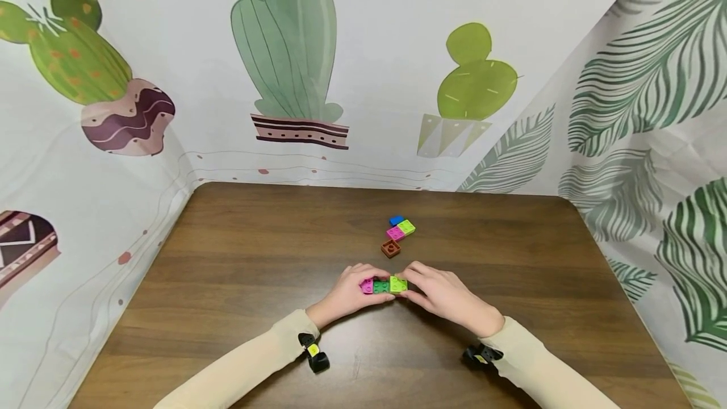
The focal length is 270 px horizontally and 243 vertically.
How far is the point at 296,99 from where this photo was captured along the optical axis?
468 millimetres

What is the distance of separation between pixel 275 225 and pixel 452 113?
47.3 centimetres

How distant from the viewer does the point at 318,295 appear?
1.782 feet

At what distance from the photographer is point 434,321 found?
1.670 ft

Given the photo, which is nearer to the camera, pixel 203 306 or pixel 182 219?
pixel 203 306

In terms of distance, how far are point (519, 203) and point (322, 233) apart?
0.52m

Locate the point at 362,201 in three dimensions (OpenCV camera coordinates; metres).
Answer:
(-0.006, -0.007, 0.700)

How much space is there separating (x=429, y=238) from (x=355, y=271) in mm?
220

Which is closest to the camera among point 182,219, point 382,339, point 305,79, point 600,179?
point 305,79

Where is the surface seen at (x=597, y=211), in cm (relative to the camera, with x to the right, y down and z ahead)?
(54.8, 2.0, 62.9)

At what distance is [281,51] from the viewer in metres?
0.40

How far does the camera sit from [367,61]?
1.306 ft

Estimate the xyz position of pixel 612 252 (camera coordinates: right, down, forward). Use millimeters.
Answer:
(550, 118, 592)

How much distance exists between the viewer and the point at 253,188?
0.72 meters

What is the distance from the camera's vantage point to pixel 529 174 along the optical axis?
2.095 feet

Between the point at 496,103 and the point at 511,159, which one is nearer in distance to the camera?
the point at 496,103

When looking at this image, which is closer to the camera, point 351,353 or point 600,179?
point 351,353

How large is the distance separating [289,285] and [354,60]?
1.553ft

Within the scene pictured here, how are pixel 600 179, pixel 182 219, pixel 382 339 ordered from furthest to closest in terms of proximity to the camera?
pixel 182 219 > pixel 600 179 > pixel 382 339

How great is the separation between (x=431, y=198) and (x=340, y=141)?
310 mm

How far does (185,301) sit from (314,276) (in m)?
0.25

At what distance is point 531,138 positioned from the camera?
1.748 ft

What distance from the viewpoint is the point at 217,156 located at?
2.066 ft
